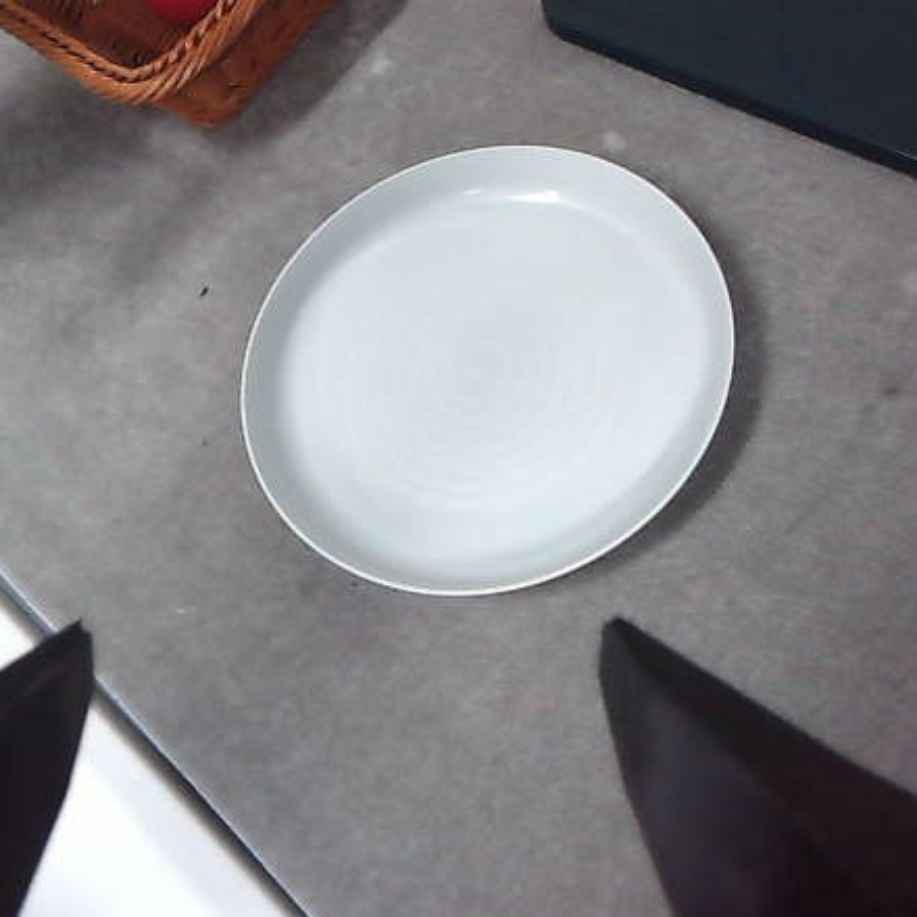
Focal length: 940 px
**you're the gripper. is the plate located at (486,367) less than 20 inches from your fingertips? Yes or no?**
Yes.

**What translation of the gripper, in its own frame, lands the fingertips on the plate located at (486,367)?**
Right 2.1 inches, down 1.5 inches, forward 9.5 inches.

